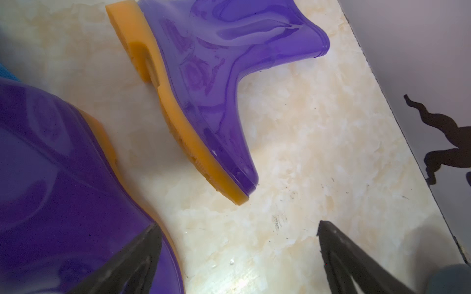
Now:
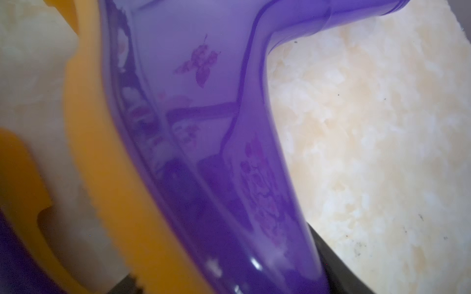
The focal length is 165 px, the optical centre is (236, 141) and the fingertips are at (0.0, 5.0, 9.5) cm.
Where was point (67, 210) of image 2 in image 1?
[123, 162]
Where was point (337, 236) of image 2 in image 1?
[280, 186]
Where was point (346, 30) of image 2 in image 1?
[293, 65]
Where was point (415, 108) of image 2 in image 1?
[334, 114]
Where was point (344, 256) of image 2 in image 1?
[283, 198]
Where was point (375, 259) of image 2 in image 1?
[302, 201]
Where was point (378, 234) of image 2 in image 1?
[305, 188]
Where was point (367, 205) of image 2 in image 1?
[299, 170]
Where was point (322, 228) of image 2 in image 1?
[271, 181]
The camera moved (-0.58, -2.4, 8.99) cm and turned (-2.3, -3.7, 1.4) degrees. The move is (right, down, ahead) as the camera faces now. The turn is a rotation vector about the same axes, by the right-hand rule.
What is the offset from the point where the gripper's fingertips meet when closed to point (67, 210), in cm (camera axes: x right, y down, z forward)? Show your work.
Same point in image 1: (123, 162)
Lens distortion: small
Corrected for the turn = (123, 162) rotated by (2.3, 3.7, -1.4) degrees = (139, 157)
Parallax in x = 139 - 67 = 72 px
Pixels from centre = 139 - 236 = -97 px
Depth = (focal length * move right - pixels from centre * move ahead) / parallax = (165 * (-0.58) - (-97) * 8.99) / 72 = (-95.7 - (-872.03)) / 72 = 776.33 / 72 = 10.8 cm
Right of the camera: about -11.1 cm
Down from the camera: about 4.2 cm
Offset = (right, down, depth) - fingertips = (-11.1, 4.2, 10.8) - (0.0, 5.0, 9.5) = (-11.1, -0.8, 1.3) cm
Between the fingers? no
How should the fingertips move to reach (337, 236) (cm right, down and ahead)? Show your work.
Same point in image 1: (280, 186)
Lens distortion: small
Corrected for the turn = (280, 186) rotated by (2.3, 3.7, -1.4) degrees = (292, 179)
Parallax in y = 179 - 236 = -57 px
Pixels from centre = 179 - 141 = 38 px
Depth = (focal length * move down - pixels from centre * move ahead) / parallax = (165 * (-2.4) - 38 * 8.99) / (-57) = (-396 - 341.62) / (-57) = -737.62 / (-57) = 12.9 cm
Right of the camera: about 7.9 cm
Down from the camera: about 7.0 cm
Offset = (right, down, depth) - fingertips = (7.9, 7.0, 12.9) - (0.0, 5.0, 9.5) = (7.9, 2.0, 3.4) cm
Between the fingers? no
